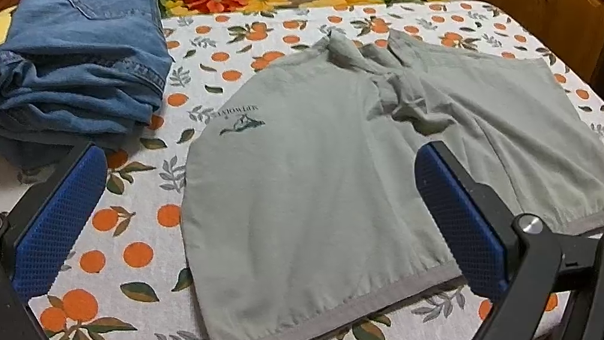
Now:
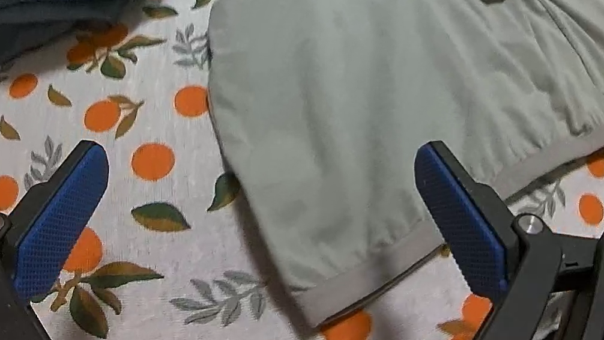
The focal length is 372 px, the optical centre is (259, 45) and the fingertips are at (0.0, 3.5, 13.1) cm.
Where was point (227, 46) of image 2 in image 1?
[198, 178]
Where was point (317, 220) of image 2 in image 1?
[244, 304]
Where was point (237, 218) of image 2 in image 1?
[190, 297]
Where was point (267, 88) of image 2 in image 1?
[224, 211]
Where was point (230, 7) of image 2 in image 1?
[202, 148]
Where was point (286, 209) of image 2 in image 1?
[223, 295]
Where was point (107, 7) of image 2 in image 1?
[112, 139]
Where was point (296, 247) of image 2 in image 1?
[225, 320]
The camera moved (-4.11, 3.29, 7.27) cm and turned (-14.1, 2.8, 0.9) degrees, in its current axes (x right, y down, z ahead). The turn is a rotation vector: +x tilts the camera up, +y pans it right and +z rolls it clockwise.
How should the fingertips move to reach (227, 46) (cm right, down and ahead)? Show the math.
In image 1: (198, 178)
Lens distortion: too large to triangulate
Estimated depth ≈ 20.8 cm
Right of the camera = (x - centre x) × depth / focal length = (227 - 259) × 20.8 / 372 = -1.8 cm
Down from the camera = (y - centre y) × depth / focal length = (46 - 45) × 20.8 / 372 = 0.1 cm
From the fingertips = (right, down, depth) - fingertips = (-1.8, 0.1, 20.8) - (0.0, 3.5, 13.1) = (-1.8, -3.4, 7.7) cm
Is that point where the fingertips would close? no
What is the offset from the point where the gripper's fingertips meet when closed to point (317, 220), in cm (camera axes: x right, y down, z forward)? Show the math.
In image 1: (244, 304)
Lens distortion: too large to triangulate
Estimated depth ≈ 13.8 cm
Right of the camera ≈ 2.4 cm
Down from the camera ≈ 7.1 cm
From the fingertips = (right, down, depth) - fingertips = (2.4, 7.1, 13.8) - (0.0, 3.5, 13.1) = (2.4, 3.6, 0.7) cm
Is that point where the fingertips would close? no
